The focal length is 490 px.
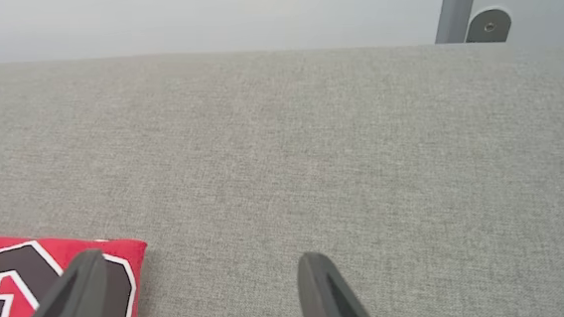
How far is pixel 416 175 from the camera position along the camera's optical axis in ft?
0.932

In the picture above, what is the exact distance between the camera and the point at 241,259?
0.246 m

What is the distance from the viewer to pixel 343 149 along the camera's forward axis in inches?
11.86

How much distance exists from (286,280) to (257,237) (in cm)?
3.0

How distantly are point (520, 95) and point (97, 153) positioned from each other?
0.893ft

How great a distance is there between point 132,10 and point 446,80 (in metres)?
0.403

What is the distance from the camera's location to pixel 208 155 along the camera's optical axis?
30.1 centimetres

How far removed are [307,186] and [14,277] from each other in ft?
0.522

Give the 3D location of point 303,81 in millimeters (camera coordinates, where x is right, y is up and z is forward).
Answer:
(14, 55, 366)

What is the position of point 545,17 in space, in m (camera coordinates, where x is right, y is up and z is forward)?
(0.319, 0.173, 0.665)

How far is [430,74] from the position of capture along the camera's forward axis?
0.364m

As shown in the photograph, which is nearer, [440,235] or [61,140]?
[440,235]

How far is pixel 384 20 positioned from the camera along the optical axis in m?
0.593

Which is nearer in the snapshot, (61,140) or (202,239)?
(202,239)

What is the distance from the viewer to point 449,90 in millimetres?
346

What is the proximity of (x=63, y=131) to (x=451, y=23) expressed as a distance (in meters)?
0.476

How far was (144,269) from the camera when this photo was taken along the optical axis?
0.242 meters

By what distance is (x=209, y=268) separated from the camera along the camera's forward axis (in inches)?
9.54

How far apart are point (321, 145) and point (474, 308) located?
0.122 m

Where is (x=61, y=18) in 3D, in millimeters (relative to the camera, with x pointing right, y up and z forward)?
(-287, 185, 605)
